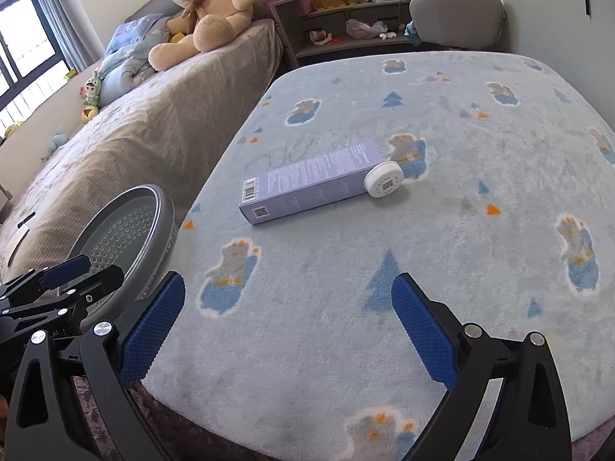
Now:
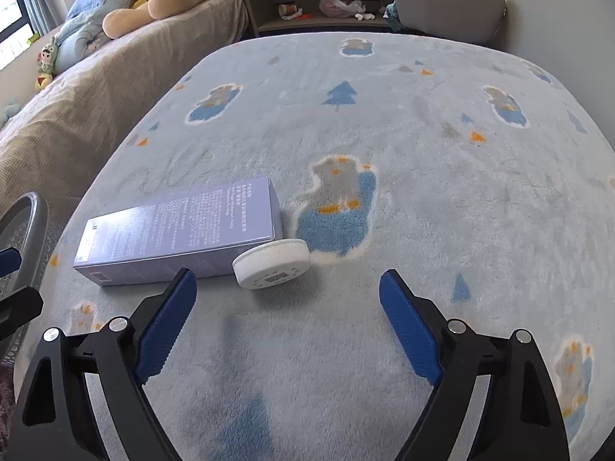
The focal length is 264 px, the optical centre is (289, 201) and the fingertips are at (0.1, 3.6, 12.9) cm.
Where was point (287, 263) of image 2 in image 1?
[394, 171]
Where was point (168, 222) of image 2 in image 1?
[318, 166]
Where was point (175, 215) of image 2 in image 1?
[321, 163]
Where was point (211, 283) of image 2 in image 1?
[344, 203]
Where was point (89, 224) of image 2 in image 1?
[242, 183]
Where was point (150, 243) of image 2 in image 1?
[309, 178]
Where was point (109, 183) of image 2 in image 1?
[233, 167]
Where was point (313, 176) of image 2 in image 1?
[389, 145]
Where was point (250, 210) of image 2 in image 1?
[368, 154]
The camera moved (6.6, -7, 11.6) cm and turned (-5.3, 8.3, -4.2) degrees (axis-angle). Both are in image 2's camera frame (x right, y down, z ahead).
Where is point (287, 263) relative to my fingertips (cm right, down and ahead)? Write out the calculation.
In image 1: (394, 171)
Lens distortion: small
Corrected for the turn = (394, 171) rotated by (5.3, -8.3, 4.2) degrees = (356, 154)
Disparity in y = 154 - 263 = -109 px
Pixels from centre = 154 - 201 = -47 px
Depth = (focal length · move down - pixels from centre · move ahead) / disparity = (264 · (-7) - (-47) · 11.6) / (-109) = (-1848 - (-545.2)) / (-109) = -1302.8 / (-109) = 12.0 cm
Right of the camera = (x - centre x) · depth / focal length = (287 - 289) · 12.0 / 264 = -0.1 cm
Down from the camera = (y - centre y) · depth / focal length = (263 - 201) · 12.0 / 264 = 2.8 cm
From the fingertips = (right, down, depth) - fingertips = (-0.1, 2.8, 12.0) - (0.1, 3.6, 12.9) = (-0.2, -0.8, -0.9) cm
Between the fingers? maybe
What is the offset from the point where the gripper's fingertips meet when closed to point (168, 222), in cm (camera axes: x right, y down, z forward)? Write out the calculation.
In image 1: (318, 166)
Lens distortion: too large to triangulate
Estimated depth ≈ 14.4 cm
Right of the camera ≈ -7.1 cm
Down from the camera ≈ 1.2 cm
From the fingertips = (right, down, depth) - fingertips = (-7.1, 1.2, 14.4) - (0.1, 3.6, 12.9) = (-7.2, -2.4, 1.5) cm
Between the fingers? no
